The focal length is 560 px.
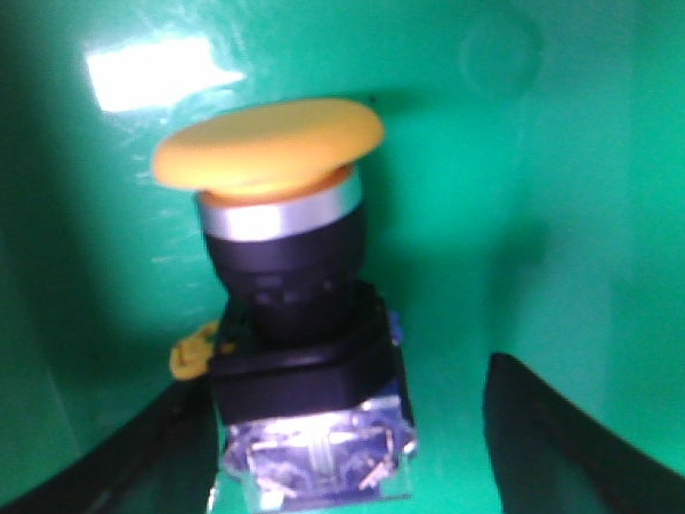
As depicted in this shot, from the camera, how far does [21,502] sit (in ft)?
0.230

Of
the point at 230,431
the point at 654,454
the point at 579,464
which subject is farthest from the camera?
the point at 654,454

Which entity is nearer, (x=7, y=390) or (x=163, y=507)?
(x=163, y=507)

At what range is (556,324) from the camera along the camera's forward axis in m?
0.137

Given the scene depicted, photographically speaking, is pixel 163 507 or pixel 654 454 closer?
pixel 163 507

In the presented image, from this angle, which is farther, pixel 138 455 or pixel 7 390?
pixel 7 390

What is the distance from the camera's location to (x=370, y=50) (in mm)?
111

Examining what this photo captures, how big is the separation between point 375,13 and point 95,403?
0.107 meters

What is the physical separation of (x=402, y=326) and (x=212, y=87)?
0.221ft

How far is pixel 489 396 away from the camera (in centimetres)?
11.5

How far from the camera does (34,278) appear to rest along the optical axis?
0.123 meters

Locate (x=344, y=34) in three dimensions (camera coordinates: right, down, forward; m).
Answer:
(0.000, -0.043, 0.110)

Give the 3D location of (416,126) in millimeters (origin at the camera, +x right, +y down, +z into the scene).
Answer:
(15, -27, 117)

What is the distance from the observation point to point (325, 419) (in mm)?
103

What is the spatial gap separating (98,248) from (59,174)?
0.056 feet

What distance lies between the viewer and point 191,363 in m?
0.104

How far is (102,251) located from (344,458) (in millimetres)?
67

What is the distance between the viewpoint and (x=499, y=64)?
0.114 meters

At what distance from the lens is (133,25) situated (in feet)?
0.350

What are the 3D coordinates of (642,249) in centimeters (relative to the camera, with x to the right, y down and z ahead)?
(7.0, -0.2, 13.2)

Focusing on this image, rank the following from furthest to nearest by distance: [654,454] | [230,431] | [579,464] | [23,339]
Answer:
[654,454] → [23,339] → [230,431] → [579,464]

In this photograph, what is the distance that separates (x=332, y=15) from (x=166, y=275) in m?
0.065

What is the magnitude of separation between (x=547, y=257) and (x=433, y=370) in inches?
1.51
